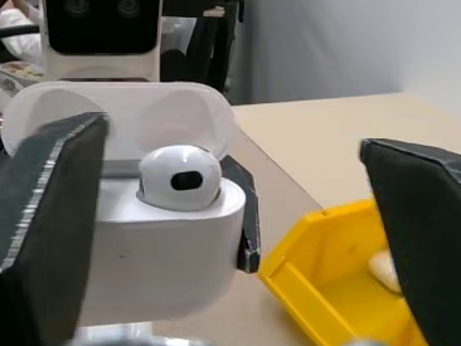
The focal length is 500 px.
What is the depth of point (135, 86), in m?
0.133
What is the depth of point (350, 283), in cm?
42.5
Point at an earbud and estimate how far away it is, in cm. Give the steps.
Location: (180, 175)
Opposite edges: (140, 178), (221, 178)
Size in pixels = 221 - 140 = 81 px
True size: about 1.9 cm
Distance from the camera = focal length * true size / size in pixels = 500 * 1.9 / 81 = 11.7 cm
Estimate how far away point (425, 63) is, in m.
0.861
